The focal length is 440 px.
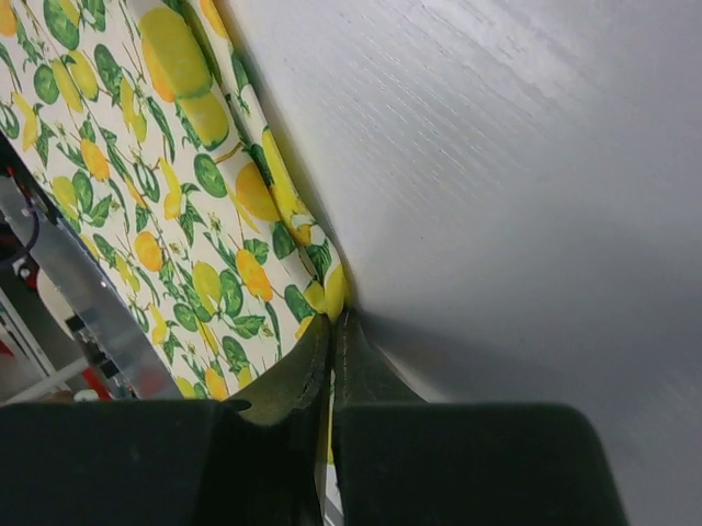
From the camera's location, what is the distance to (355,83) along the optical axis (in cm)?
9.1

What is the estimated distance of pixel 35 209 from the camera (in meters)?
0.423

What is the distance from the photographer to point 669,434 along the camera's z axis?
3.14 inches

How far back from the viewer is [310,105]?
104mm

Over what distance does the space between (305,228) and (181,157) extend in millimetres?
57

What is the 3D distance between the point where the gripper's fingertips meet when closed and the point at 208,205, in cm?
6.2

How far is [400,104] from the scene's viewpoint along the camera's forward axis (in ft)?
0.281

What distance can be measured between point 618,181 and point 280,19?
7.9 cm

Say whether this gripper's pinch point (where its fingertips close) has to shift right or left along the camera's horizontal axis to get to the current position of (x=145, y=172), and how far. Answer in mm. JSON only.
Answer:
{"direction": "left", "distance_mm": 80}

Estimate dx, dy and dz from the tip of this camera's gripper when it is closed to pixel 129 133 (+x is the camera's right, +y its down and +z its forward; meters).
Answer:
(-0.083, -0.073, 0.021)

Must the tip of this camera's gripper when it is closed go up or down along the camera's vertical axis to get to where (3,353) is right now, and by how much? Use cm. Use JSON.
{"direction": "down", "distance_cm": 42.2}

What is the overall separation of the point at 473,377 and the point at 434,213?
4.5 centimetres

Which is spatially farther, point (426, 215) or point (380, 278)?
point (380, 278)

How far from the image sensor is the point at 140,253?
0.723 ft

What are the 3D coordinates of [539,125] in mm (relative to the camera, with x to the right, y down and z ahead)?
(31, -23, 69)

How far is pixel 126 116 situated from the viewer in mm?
166

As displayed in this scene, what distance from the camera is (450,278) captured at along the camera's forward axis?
9.8cm

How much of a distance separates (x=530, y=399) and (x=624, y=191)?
54mm

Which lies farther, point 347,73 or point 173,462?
point 347,73

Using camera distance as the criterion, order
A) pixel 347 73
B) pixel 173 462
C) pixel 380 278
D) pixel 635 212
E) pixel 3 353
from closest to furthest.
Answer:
pixel 173 462 < pixel 635 212 < pixel 347 73 < pixel 380 278 < pixel 3 353

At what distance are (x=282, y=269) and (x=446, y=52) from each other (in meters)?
0.086

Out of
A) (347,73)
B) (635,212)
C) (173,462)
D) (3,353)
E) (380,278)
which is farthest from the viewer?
(3,353)

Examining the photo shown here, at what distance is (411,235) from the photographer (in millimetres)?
100

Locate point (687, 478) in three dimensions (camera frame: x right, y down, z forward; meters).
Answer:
(0.065, 0.040, 0.082)

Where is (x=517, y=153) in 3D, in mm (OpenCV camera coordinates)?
(29, -20, 74)

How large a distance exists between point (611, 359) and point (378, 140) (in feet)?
0.210

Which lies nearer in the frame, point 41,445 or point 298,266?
point 41,445
